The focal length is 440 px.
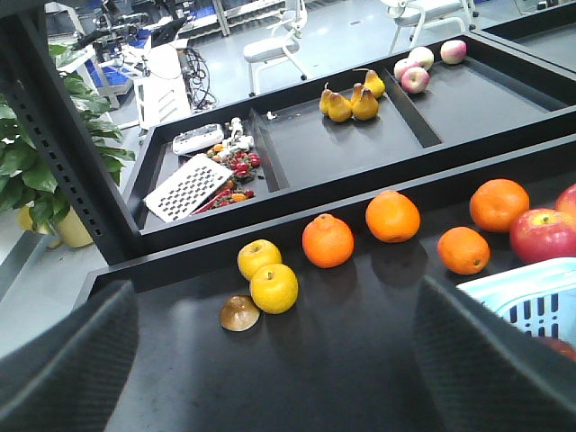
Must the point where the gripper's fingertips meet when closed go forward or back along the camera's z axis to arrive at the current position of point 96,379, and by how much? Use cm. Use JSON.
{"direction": "back", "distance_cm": 2.4}

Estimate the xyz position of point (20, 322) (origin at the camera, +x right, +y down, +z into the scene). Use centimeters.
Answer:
(-116.7, 56.8, 203.7)

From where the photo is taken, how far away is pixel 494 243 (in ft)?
2.47

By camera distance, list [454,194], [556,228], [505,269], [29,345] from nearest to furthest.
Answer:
[29,345] → [556,228] → [505,269] → [454,194]

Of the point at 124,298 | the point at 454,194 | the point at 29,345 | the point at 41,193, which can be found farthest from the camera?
the point at 41,193

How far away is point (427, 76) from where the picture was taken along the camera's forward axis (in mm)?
1322

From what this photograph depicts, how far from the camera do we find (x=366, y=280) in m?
0.77

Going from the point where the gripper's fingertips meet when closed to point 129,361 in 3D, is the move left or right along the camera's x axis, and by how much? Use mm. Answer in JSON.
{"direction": "left", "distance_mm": 38}

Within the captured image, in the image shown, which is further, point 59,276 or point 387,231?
point 59,276

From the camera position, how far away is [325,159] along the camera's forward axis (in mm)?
1175

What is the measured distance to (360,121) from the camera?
1305 millimetres

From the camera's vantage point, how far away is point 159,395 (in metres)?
0.67

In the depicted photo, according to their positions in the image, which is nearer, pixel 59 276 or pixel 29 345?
pixel 29 345

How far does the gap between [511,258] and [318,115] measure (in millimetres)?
832

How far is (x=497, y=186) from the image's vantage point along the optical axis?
0.75m

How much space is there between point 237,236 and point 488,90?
2.824ft

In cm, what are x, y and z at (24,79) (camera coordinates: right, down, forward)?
(-40.2, -18.6, 71.3)

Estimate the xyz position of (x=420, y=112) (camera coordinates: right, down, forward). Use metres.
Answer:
(0.369, -0.221, 1.165)

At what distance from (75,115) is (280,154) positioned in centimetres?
61.3

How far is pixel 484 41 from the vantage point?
4.563 feet

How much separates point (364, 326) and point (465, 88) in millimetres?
907

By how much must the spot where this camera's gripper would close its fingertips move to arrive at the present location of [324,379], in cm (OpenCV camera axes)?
(6.4, 22.4, 50.5)

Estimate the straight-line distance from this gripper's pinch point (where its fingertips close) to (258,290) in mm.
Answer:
620

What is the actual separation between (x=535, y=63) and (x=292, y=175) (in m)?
0.69

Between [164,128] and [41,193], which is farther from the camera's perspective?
[41,193]

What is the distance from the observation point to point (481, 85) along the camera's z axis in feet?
4.26

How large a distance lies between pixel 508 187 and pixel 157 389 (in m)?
0.64
